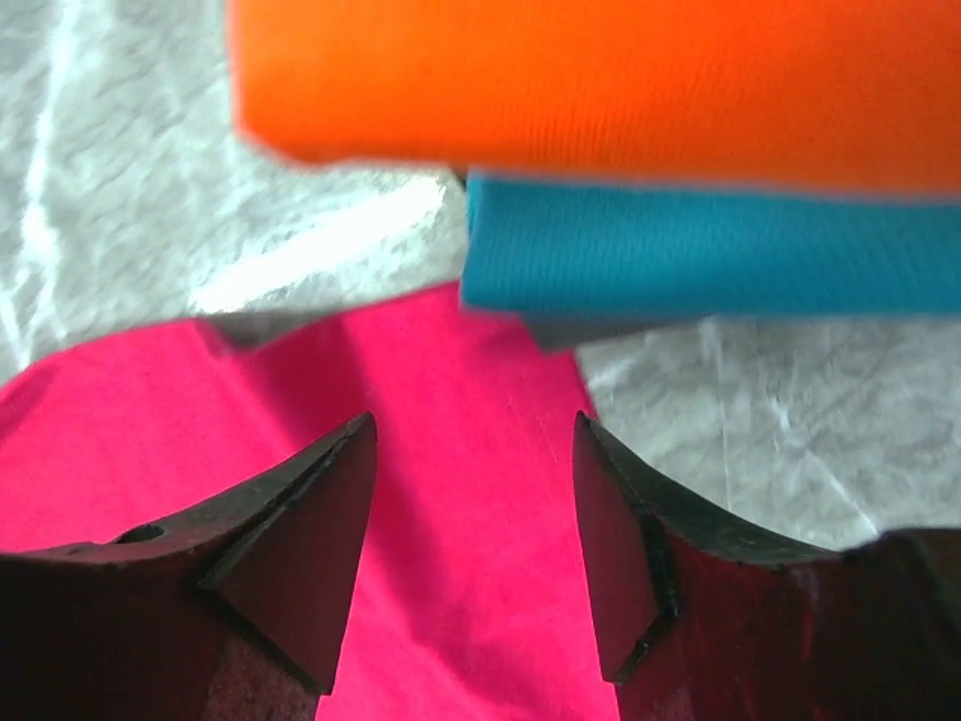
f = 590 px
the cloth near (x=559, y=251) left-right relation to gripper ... right
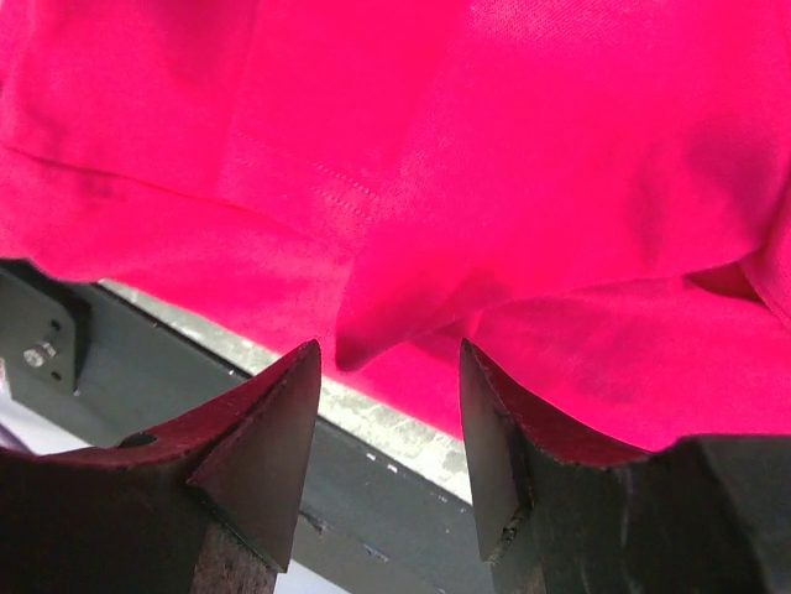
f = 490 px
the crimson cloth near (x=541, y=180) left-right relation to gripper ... right
